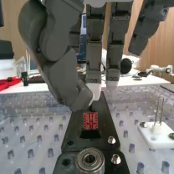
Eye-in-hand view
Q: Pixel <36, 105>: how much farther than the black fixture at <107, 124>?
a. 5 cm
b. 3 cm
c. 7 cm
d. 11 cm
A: d
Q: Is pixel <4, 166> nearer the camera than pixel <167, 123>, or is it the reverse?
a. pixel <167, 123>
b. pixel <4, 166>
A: b
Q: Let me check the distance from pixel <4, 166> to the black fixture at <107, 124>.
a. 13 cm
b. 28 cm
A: a
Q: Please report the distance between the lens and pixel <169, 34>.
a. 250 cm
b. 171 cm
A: a
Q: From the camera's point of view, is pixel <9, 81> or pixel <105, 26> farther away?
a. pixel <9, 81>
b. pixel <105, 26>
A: b
